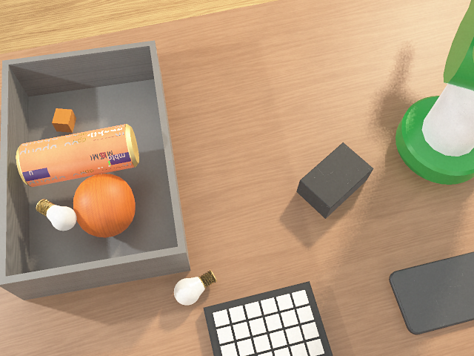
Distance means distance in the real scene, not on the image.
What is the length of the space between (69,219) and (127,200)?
0.224ft

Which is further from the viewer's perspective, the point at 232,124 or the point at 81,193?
the point at 232,124

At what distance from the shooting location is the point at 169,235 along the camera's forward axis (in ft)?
2.051

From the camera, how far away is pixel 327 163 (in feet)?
2.084

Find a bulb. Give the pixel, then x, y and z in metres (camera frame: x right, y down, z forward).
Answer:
[57,214], at (-0.202, 0.041, 0.558)

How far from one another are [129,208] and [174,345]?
16.7 centimetres

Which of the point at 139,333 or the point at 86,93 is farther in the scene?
the point at 86,93

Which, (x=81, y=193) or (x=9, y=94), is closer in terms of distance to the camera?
(x=81, y=193)

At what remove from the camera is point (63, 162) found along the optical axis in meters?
0.573

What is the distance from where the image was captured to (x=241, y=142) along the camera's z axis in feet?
2.259

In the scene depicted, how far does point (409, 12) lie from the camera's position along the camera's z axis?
31.41 inches

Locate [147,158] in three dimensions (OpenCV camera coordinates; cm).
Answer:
(-12.2, -2.7, 67.2)

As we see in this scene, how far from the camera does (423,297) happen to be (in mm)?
591

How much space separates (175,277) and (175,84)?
288mm

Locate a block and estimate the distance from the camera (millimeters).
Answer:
(64, 120), 670 millimeters

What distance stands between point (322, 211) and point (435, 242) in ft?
0.484

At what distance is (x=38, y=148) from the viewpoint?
576 millimetres

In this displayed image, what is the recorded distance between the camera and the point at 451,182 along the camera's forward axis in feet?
2.147

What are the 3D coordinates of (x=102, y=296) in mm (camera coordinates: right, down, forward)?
(-161, 141, 594)
